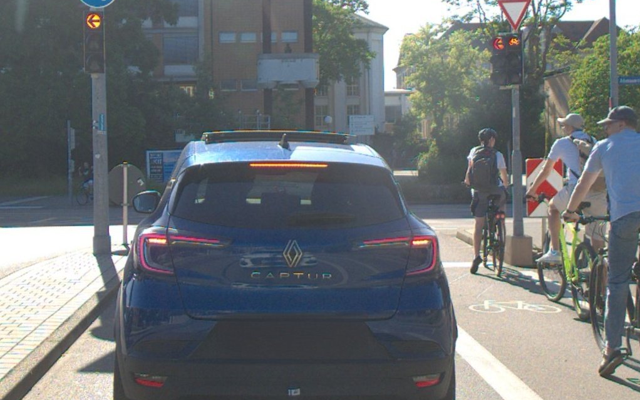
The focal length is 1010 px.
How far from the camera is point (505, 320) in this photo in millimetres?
9394

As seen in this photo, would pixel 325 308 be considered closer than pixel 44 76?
Yes

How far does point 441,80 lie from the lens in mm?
76088

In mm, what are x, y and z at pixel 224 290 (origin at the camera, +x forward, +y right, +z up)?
(4879, -460, -415)

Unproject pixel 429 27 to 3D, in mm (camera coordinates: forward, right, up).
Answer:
(72013, 7778, 11734)

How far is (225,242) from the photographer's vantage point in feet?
15.9

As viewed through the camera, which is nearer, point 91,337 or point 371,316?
point 371,316

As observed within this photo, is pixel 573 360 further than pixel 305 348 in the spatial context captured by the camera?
Yes

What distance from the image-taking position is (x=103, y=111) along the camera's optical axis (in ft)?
180

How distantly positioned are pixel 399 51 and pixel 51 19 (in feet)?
116

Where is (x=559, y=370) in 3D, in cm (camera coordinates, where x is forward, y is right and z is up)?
(722, 167, -113)

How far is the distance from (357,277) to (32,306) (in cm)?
499

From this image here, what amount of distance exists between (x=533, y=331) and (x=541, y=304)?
154 cm

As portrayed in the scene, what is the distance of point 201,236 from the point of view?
489cm

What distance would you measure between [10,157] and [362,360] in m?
48.7

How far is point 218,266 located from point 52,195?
151ft

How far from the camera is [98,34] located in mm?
53278

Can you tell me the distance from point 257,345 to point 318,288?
0.39 meters

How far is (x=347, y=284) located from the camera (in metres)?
4.92

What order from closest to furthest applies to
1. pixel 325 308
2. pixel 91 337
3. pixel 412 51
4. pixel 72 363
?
pixel 325 308
pixel 72 363
pixel 91 337
pixel 412 51

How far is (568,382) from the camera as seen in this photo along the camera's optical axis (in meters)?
6.91

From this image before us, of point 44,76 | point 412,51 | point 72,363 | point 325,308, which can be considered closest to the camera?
point 325,308

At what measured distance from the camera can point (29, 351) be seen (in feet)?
23.3
